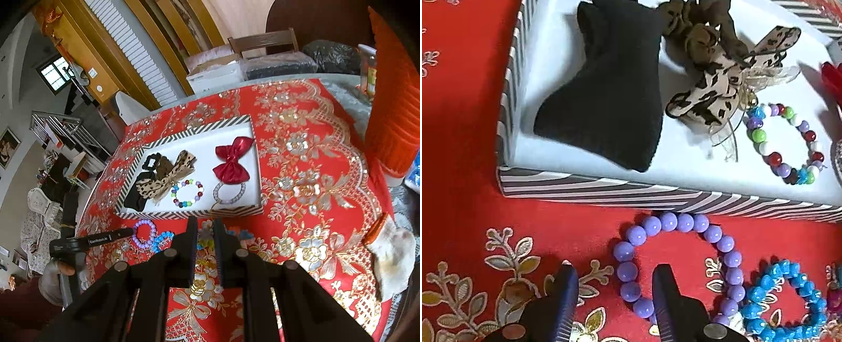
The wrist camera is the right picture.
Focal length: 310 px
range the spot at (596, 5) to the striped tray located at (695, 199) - 121 millimetres
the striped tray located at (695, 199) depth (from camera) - 127 millimetres
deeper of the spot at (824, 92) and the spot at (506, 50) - the spot at (824, 92)
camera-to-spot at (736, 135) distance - 187 millimetres
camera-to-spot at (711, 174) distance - 168 millimetres
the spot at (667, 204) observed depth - 134 millimetres
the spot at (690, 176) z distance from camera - 162 millimetres
